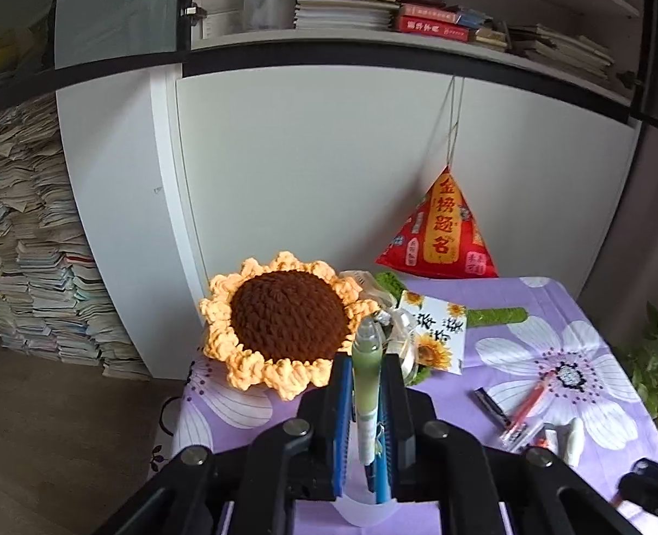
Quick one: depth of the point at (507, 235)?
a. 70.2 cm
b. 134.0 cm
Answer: a. 70.2 cm
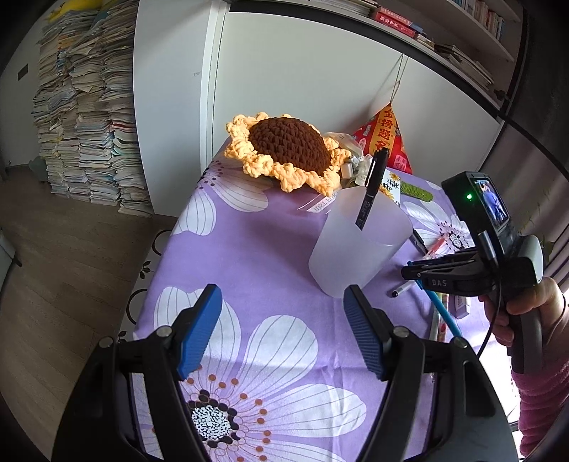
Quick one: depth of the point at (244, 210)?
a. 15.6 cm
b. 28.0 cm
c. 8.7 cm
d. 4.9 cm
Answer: b. 28.0 cm
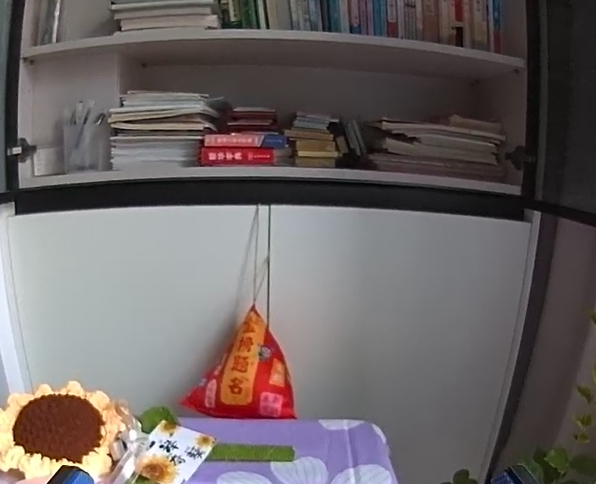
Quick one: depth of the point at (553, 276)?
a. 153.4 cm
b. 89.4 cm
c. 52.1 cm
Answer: b. 89.4 cm
